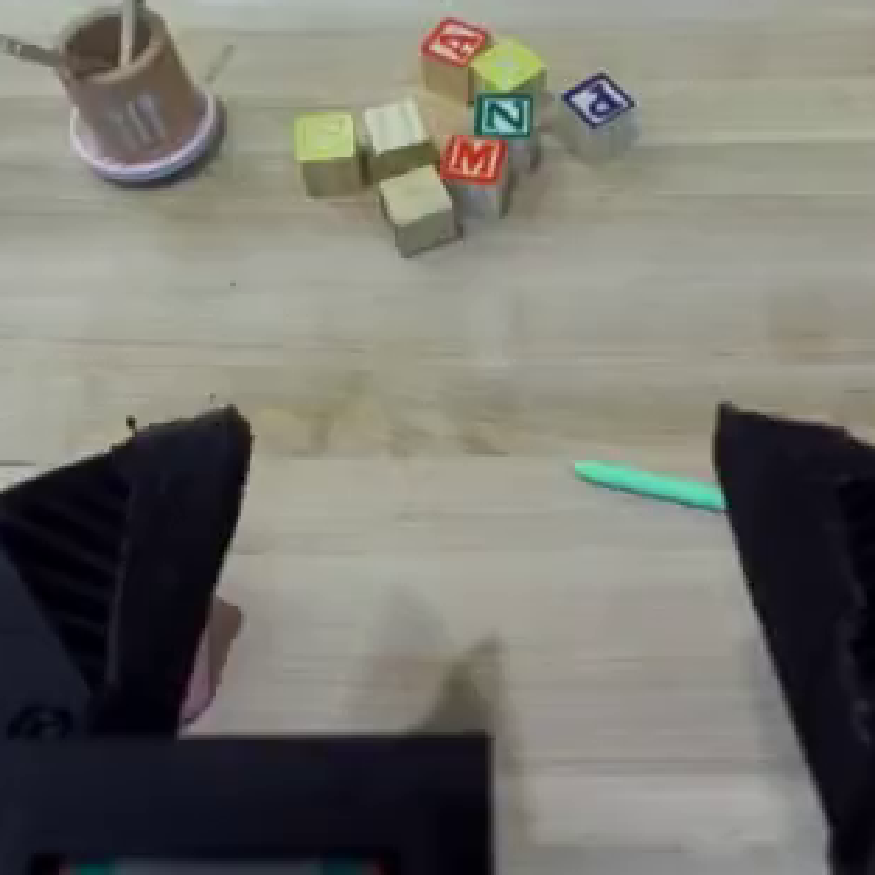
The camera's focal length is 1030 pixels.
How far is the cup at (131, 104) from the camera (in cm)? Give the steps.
Real size: about 8.9 cm
Edges: (76, 20), (176, 172)
Size in the image = sqrt((176 - 76)^2 + (172 - 20)^2) = 182 px
Depth = focal length * real size / size in the image = 1030 * 8.9 / 182 = 50.4 cm
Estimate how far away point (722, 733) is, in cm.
41.1
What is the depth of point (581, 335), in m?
0.502
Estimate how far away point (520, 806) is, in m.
0.400
